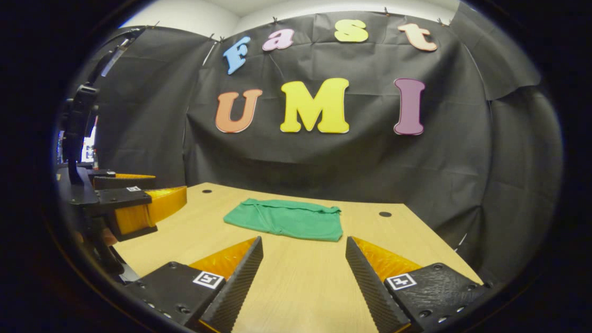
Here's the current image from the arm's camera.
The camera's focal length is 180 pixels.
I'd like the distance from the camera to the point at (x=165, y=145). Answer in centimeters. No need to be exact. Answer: The point at (x=165, y=145) is at a depth of 84 cm.
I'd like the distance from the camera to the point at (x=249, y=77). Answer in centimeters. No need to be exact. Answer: The point at (x=249, y=77) is at a depth of 90 cm.
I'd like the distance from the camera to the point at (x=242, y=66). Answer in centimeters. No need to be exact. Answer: The point at (x=242, y=66) is at a depth of 90 cm.
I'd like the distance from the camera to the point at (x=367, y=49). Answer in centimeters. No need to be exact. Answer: The point at (x=367, y=49) is at a depth of 61 cm.
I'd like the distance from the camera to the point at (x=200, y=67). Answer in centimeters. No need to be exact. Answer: The point at (x=200, y=67) is at a depth of 97 cm.
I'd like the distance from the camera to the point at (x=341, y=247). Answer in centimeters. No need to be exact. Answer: The point at (x=341, y=247) is at a depth of 42 cm.
